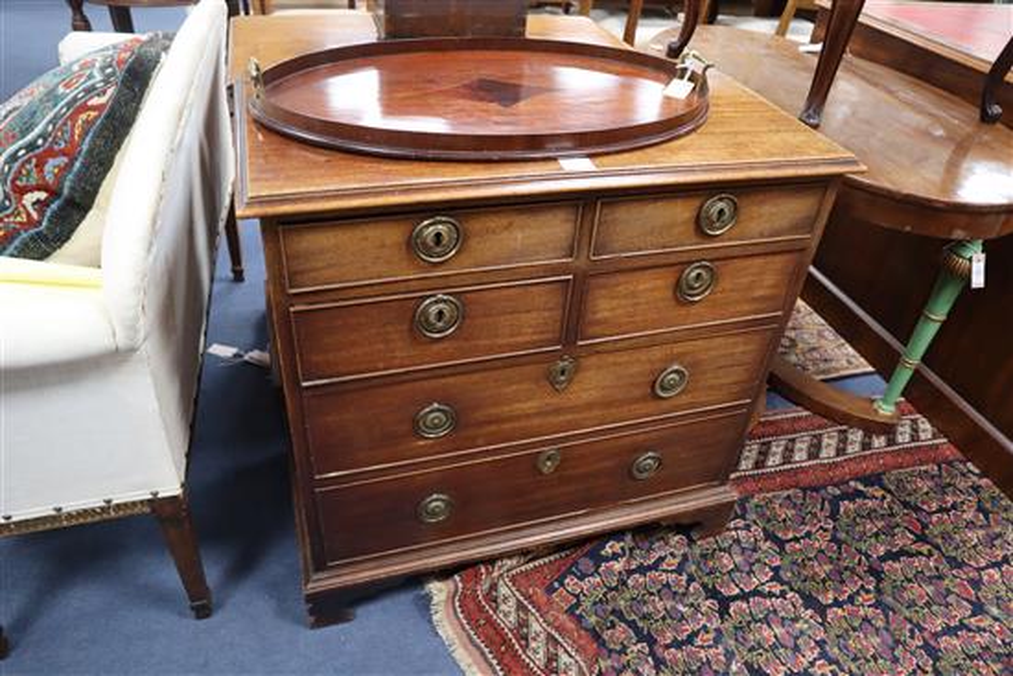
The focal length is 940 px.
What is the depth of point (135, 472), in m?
1.361
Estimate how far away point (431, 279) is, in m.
1.211
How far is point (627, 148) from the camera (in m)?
1.236
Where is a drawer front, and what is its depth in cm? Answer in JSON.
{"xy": [525, 400], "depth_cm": 140.6}
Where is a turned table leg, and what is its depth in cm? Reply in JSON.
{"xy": [931, 317], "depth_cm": 176.5}
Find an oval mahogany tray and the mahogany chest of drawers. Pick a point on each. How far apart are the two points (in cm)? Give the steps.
Oval mahogany tray: pixel (476, 98), depth ≈ 133.8 cm
Mahogany chest of drawers: pixel (520, 332), depth ≈ 131.7 cm
Gap across the image ≈ 34.0 cm
Depth gap = 133.8 - 131.7 = 2.1 cm
Straight-line distance = √(gap across the image² + depth gap²) = √(34.0² + 2.1²) = 34.1 cm
